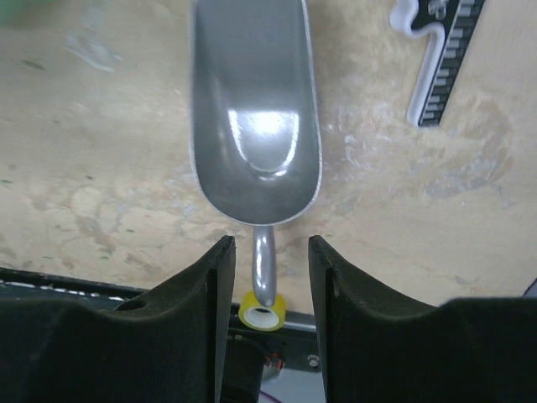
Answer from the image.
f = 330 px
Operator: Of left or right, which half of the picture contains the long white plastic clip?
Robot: right
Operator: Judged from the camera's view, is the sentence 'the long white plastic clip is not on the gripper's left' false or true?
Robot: true
